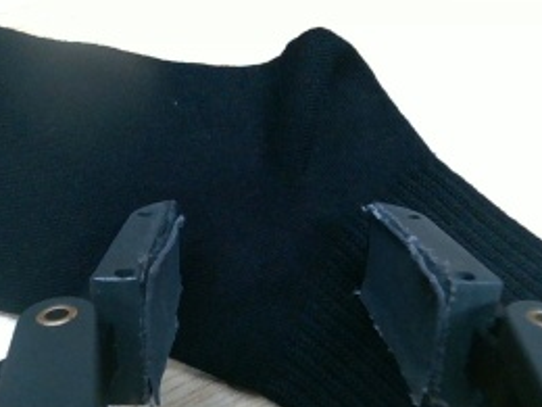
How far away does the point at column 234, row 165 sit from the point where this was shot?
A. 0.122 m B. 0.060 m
A
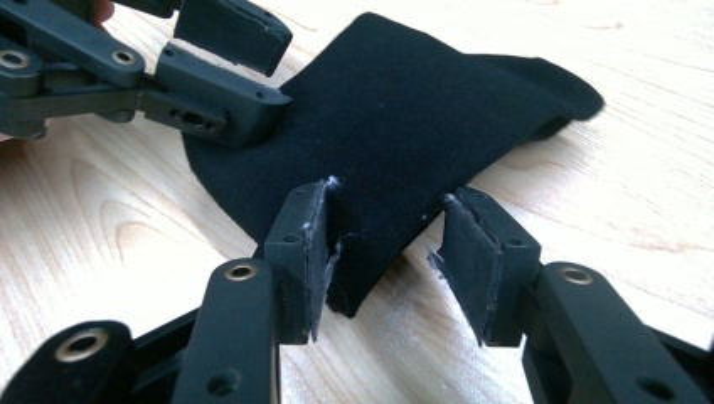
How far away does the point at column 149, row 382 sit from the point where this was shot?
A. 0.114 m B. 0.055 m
B
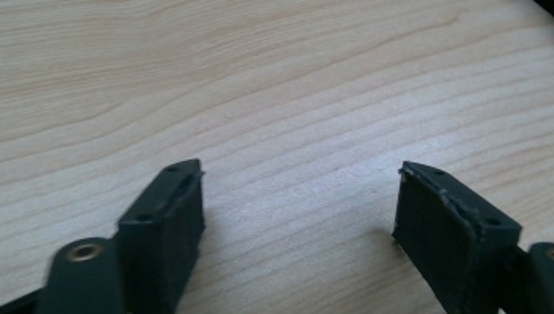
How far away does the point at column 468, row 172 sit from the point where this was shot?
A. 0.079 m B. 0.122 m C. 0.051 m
B
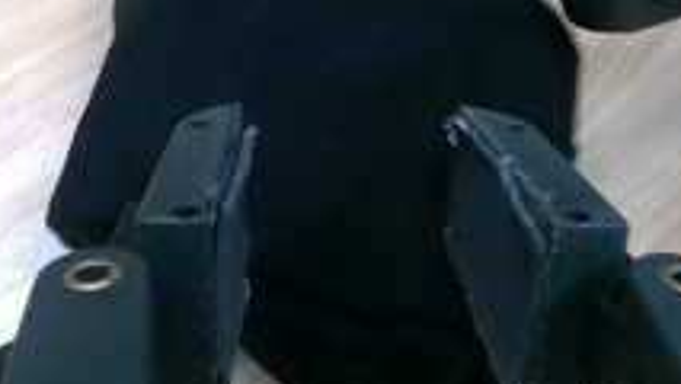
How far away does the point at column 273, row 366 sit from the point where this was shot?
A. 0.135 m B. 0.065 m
A
